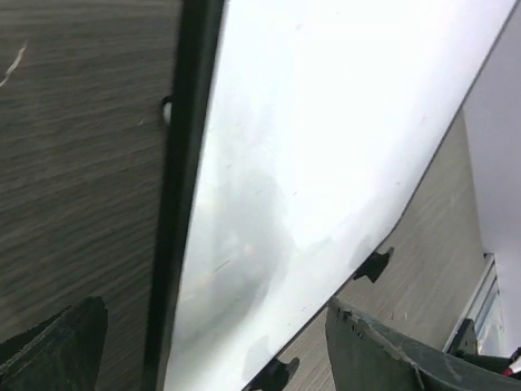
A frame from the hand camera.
**Question:** What's the left-right separation from the fingertips to the shiny whiteboard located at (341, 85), in inches? Leave out the unit. Positive means right.
**Answer:** 1.4

**Question:** What forward advance puts the fingertips level with the shiny whiteboard, in inches? Leave out the unit.
**Answer:** 1.1

